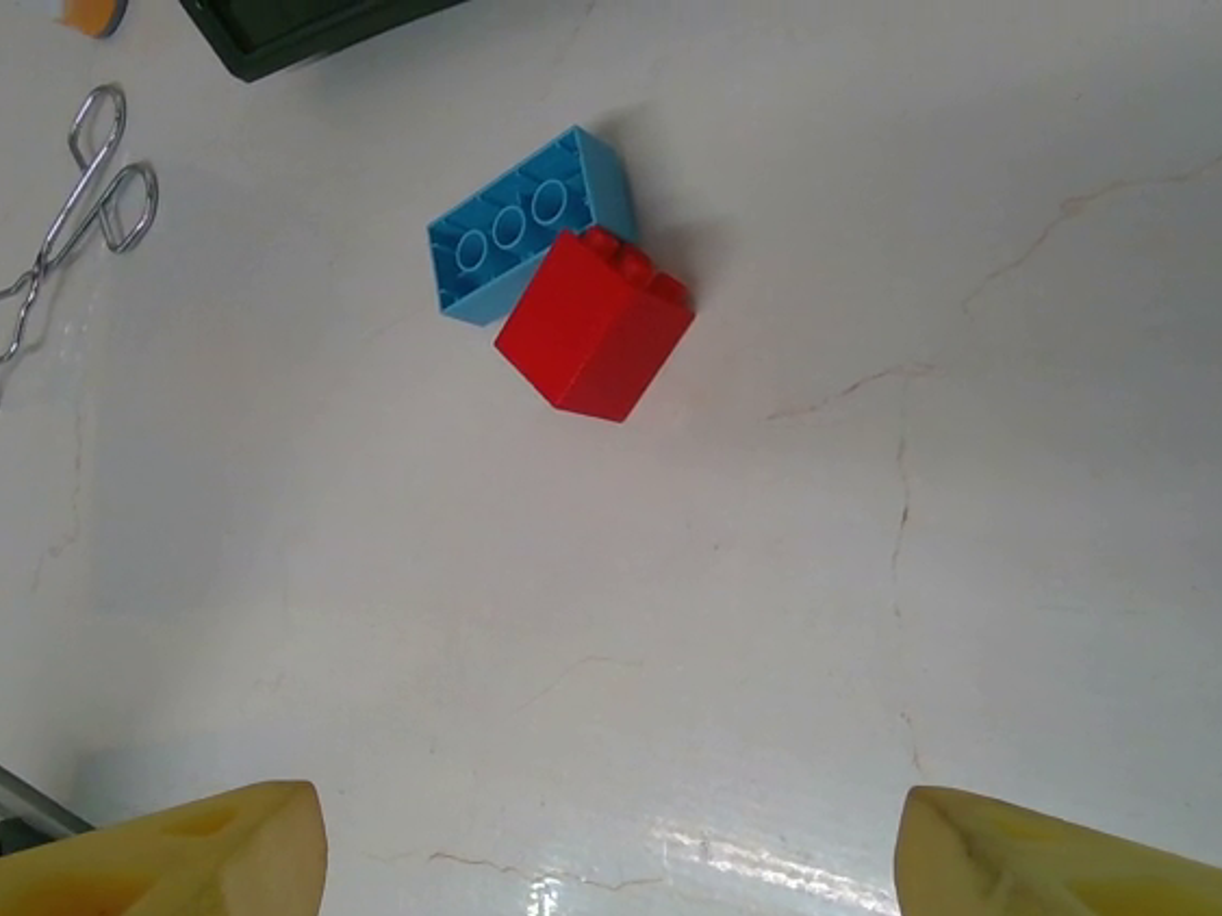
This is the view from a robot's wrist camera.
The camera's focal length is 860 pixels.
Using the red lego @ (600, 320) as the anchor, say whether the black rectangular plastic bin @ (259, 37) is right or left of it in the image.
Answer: left
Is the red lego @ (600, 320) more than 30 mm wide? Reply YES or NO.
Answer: YES
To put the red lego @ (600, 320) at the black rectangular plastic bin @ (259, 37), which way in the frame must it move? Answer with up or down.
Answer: up
